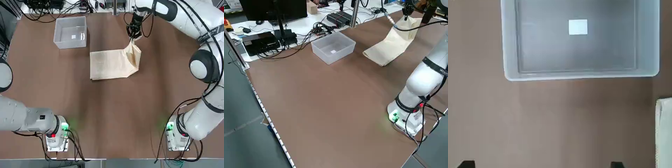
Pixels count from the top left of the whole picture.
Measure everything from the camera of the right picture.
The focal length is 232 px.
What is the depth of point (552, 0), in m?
0.559
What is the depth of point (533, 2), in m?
0.560
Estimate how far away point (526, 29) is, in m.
0.566
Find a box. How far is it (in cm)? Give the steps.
Pixel: (508, 21)
Edge pixels: (501, 21), (660, 16)
Size in pixels = √((660 − 501)² + (21 − 16)²) = 159 px
Real size ≈ 32.6 cm
Distance = focal length × real size ÷ size in pixels = 232 × 32.6 ÷ 159 = 47.6 cm
